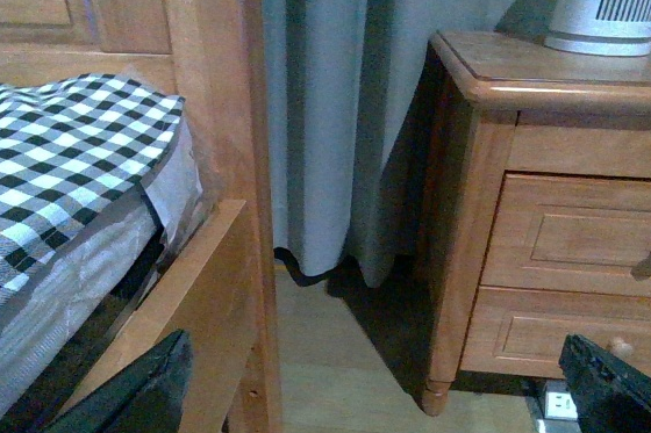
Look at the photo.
Measured left/right from the fingertips, the checked cover at (52, 152) sits 6.7 inches to the left.
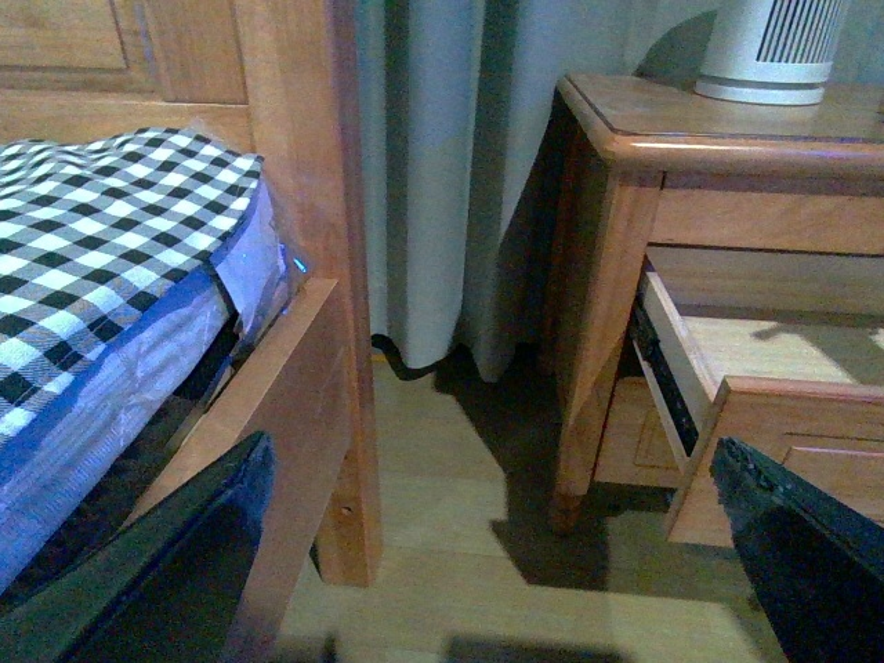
Measured left/right from the fingertips, the checked cover at (108, 220) sits 6.7 inches to the left.
